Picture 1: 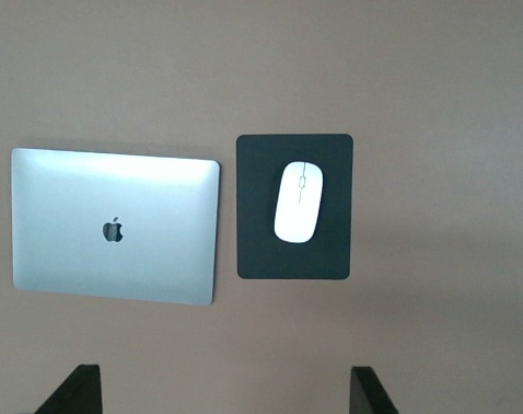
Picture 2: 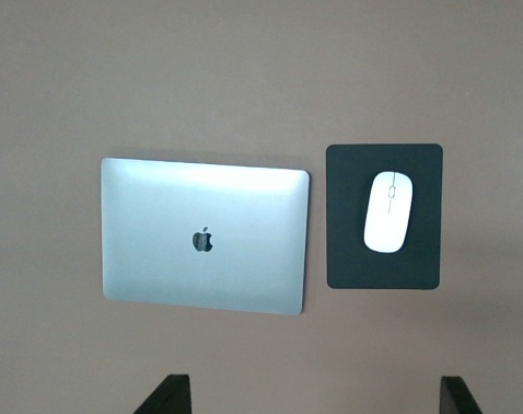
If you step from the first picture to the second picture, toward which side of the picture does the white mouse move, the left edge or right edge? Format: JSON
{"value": "right edge"}
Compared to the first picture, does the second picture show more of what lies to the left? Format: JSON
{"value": "yes"}
